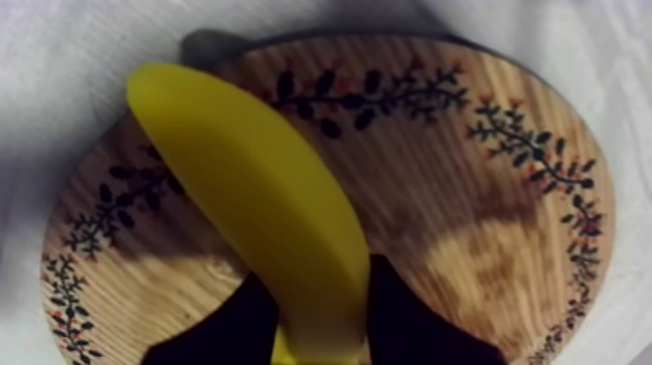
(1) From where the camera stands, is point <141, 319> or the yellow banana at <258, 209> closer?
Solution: the yellow banana at <258, 209>
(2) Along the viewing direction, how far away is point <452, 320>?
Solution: about 17.5 centimetres
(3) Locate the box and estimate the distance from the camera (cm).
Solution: I'd need a view that shows the box, and this one doesn't.
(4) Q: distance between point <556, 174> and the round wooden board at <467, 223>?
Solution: about 4.2 centimetres
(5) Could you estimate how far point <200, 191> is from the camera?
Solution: about 9.0 centimetres
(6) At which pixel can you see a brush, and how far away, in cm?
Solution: I can't find the brush in this picture.
